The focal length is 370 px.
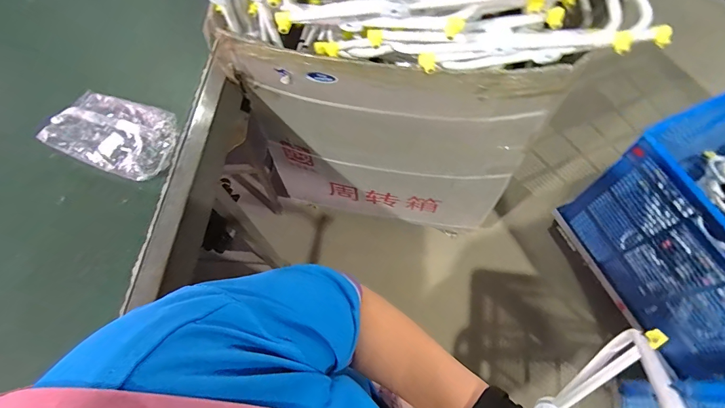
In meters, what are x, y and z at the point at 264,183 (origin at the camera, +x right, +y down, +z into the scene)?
(-0.381, -0.078, 1.423)

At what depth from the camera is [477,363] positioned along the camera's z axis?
1.39 meters

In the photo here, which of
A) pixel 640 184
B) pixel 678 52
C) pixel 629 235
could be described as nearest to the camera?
pixel 640 184

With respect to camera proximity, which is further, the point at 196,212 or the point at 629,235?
the point at 629,235

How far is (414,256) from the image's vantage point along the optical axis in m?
1.59

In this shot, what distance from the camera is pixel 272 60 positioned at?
0.76 m

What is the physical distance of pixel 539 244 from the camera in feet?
5.28

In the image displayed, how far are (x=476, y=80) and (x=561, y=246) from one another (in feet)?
3.82

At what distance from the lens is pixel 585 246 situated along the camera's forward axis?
4.826 ft

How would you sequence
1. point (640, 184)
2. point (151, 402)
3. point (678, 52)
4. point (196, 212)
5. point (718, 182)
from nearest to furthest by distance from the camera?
point (151, 402) < point (196, 212) < point (640, 184) < point (718, 182) < point (678, 52)

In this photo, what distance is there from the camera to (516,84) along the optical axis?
69.8cm

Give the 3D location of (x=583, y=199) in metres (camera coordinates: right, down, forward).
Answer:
(0.823, -0.018, 1.365)

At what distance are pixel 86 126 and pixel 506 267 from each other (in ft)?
4.67

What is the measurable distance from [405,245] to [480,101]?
37.58 inches

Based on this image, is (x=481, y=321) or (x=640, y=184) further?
(x=481, y=321)

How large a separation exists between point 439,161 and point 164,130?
70.7 centimetres

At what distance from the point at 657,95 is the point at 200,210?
2.28 meters

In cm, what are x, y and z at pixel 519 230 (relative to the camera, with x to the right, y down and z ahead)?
(71.4, 12.1, 166.3)

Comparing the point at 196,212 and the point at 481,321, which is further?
the point at 481,321

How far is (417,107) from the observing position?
0.82 meters

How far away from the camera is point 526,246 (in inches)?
64.33

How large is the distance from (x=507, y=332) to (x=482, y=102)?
1015mm

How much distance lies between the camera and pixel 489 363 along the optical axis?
1.39 m
